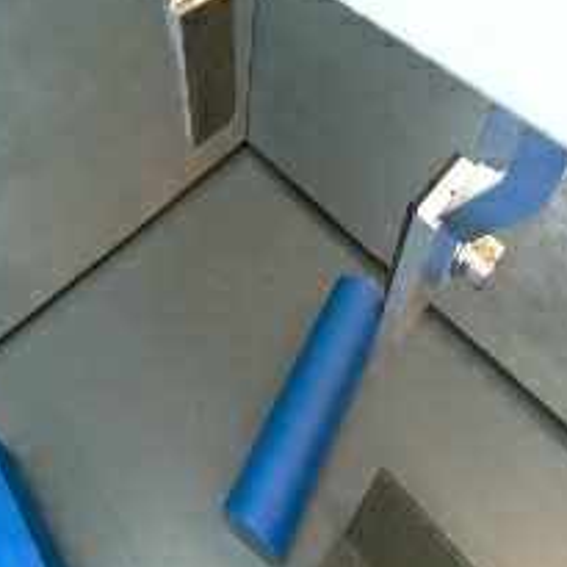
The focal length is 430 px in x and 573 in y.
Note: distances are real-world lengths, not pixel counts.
Point 410,532 lies at a distance from point 488,197 of about 18.6cm.
Judging by eye, point 543,374 is 30.4cm from the camera.
Point 543,374 lies at a distance from point 463,460 of about 7.4cm.
Point 463,460 lies at roughly 29.2cm from the camera.
